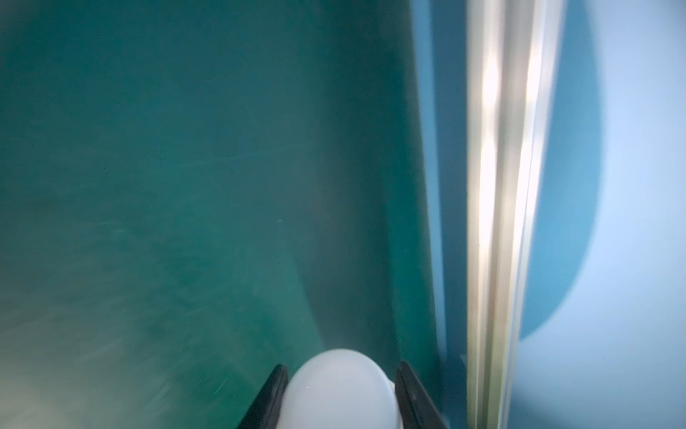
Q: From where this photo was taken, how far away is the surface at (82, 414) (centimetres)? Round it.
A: approximately 10 cm
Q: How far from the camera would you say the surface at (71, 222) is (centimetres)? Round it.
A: approximately 9 cm
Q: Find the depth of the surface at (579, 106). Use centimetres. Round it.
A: approximately 13 cm
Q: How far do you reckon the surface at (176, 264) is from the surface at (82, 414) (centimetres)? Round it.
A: approximately 7 cm
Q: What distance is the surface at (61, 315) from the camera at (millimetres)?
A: approximately 93 mm
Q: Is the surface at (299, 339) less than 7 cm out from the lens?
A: no
